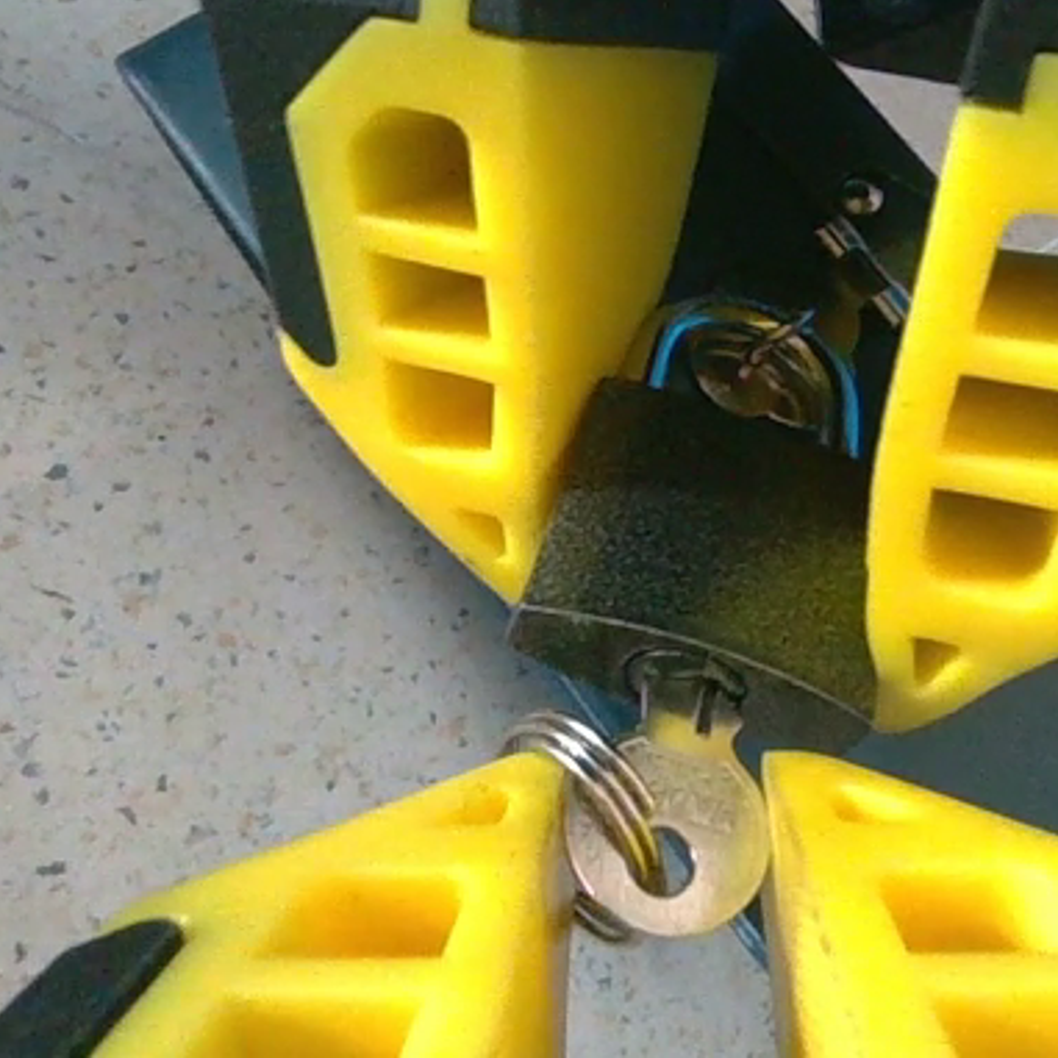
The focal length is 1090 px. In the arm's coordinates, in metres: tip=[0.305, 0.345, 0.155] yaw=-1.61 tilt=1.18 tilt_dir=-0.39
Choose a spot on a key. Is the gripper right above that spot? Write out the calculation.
Key: pixel (695, 840)
Spot straight below the gripper: (667, 806)
Error right in the picture ~ -0.001 m
Error up in the picture ~ -0.003 m
Picture right, in the arm's axes = (cos(yaw), sin(yaw)) = (cos(-1.61), sin(-1.61)) = (-0.039, -0.999)
Picture up, in the arm's axes = (-sin(yaw), cos(yaw)) = (0.999, -0.039)
Move = error right * picture right + error up * picture up = -0.001 * (-0.039, -0.999) + (-0.003) * (0.999, -0.039) = (-0.003, 0.001) m
Target = tip + move = (0.305, 0.345) + (-0.003, 0.001) = (0.302, 0.346) m
Length of the move = sqrt((-0.003)**2 + 0.001**2) = 0.003 m
Lined up (within 0.02 m)? 0.003 < 0.02, so yes
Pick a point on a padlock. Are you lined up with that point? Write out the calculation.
Padlock: pixel (690, 534)
Spot straight below the gripper: (667, 806)
Error right in the picture ~ -0.008 m (as if seen from straight overhead; perspective puts the point's pixel right of the landing spot)
Error up in the picture ~ 0.019 m
Picture right, in the arm's axes = (cos(yaw), sin(yaw)) = (cos(-1.61), sin(-1.61)) = (-0.039, -0.999)
Picture up, in the arm's axes = (-sin(yaw), cos(yaw)) = (0.999, -0.039)
Move = error right * picture right + error up * picture up = -0.008 * (-0.039, -0.999) + 0.019 * (0.999, -0.039) = (0.019, 0.007) m
Target = tip + move = (0.305, 0.345) + (0.019, 0.007) = (0.324, 0.352) m
Length of the move = sqrt(0.019**2 + 0.007**2) = 0.02025 m
Lined up (within 0.02 m)? 0.02025 >= 0.02, so no
